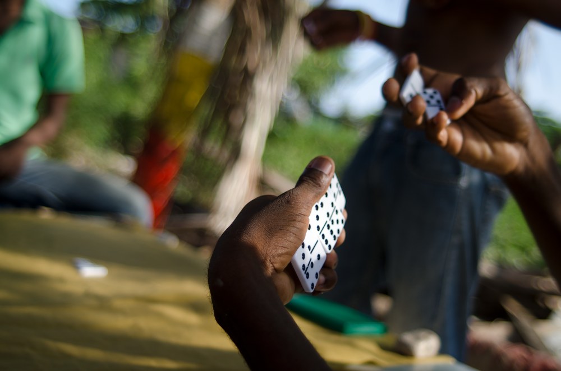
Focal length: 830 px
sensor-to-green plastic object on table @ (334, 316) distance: 1049 mm.
